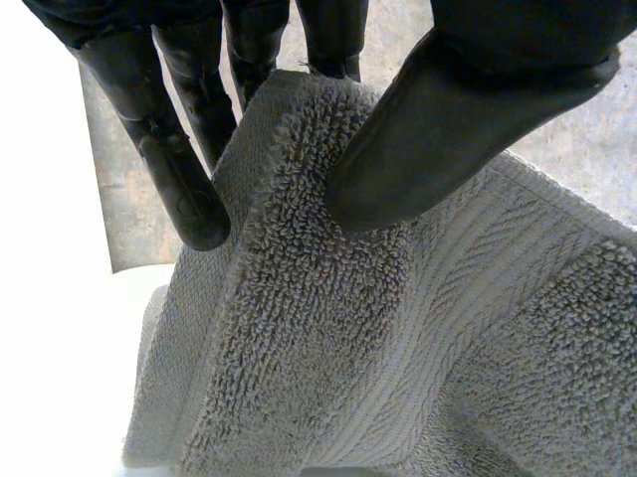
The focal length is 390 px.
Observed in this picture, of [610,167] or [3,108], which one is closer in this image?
[3,108]

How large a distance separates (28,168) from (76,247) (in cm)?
12.8

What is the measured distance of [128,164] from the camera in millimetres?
613

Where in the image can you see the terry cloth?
(379,329)

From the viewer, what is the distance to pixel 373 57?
629mm

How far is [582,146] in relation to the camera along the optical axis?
71.1 cm

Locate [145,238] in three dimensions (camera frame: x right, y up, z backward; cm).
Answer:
(-28.5, 0.6, -63.9)

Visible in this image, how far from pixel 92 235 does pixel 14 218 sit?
0.524 feet

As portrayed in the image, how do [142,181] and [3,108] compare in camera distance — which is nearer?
[3,108]

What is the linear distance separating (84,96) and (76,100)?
1.10 inches

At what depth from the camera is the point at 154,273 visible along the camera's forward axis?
2.013ft

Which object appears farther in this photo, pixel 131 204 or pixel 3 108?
pixel 131 204

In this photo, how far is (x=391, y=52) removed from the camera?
2.071ft

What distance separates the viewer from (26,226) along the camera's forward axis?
0.434 metres

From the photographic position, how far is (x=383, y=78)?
63.9cm

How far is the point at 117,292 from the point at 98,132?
25.2cm

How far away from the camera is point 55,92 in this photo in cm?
50.3

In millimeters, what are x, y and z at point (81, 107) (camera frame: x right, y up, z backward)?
(-349, 197, -568)
